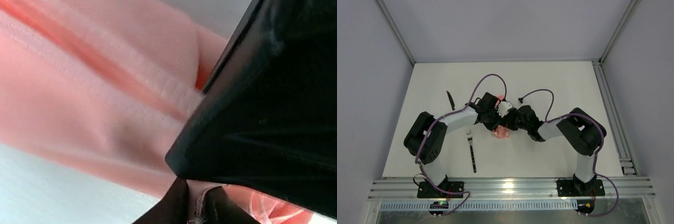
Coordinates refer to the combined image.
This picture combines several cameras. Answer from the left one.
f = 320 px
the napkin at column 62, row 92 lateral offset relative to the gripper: 54 millimetres to the left.
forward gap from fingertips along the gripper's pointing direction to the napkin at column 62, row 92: 20 millimetres.
